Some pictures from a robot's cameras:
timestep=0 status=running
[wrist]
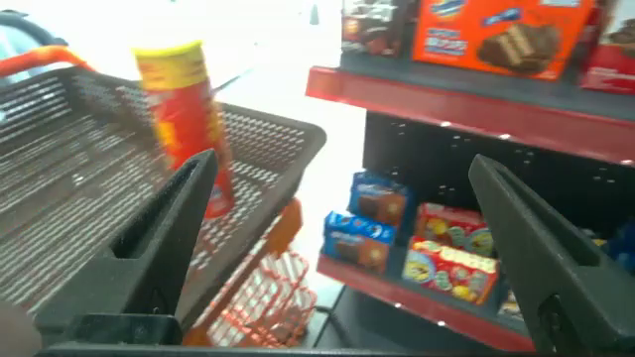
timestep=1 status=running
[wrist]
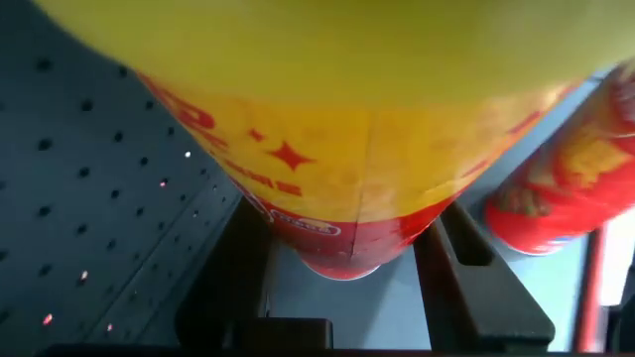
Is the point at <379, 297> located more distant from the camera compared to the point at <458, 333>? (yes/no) Yes
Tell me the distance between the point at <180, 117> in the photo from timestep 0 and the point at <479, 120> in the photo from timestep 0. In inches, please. 11.2 in
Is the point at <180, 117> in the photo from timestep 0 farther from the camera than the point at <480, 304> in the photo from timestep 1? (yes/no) Yes
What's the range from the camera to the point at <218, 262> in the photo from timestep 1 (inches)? 3.1 in
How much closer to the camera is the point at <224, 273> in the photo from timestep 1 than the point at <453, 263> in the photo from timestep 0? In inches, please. 17.1 in
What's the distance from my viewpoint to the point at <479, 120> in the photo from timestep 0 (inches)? 13.1 in
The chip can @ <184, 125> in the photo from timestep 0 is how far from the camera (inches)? 10.1 in
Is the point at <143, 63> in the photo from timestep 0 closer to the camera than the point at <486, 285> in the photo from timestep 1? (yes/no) No
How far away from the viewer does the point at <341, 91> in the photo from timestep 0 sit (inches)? 14.7 in
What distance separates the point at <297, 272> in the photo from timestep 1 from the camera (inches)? 10.4 in
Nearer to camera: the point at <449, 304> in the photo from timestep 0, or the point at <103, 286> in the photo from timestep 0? The point at <103, 286> in the photo from timestep 0
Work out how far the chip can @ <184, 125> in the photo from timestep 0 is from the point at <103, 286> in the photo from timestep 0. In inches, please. 8.0 in
